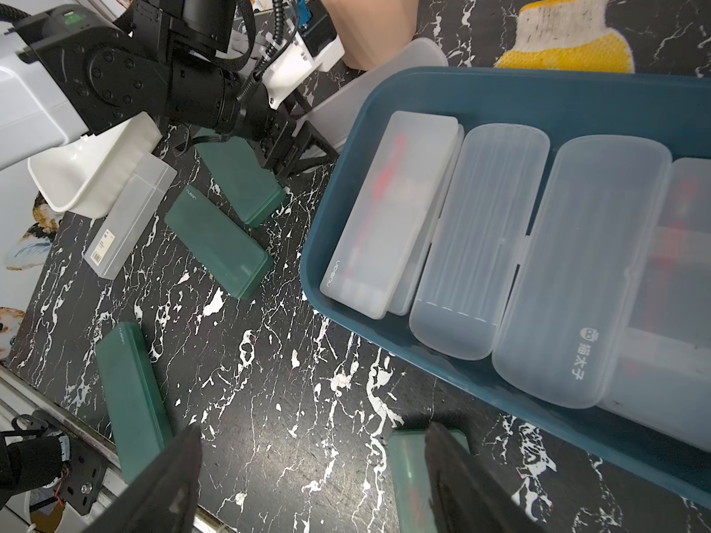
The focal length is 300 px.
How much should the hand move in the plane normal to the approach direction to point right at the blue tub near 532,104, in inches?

right: 7.8 inches and up: 3.6 inches

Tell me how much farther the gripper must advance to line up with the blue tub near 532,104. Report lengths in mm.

248 millimetres

